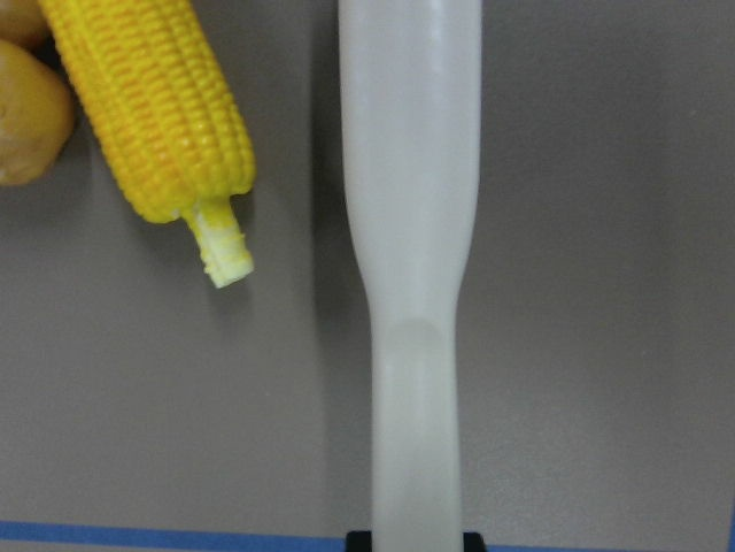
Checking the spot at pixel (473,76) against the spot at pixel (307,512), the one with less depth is the spot at pixel (473,76).
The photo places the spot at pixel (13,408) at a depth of 25.1 centimetres.
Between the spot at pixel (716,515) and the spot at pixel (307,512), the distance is 19.0 centimetres.
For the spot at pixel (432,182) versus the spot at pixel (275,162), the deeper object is the spot at pixel (275,162).
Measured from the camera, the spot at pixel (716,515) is 24.4 centimetres away.
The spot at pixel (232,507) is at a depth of 25.4 centimetres.
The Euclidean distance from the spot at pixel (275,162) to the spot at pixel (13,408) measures 17.2 centimetres.
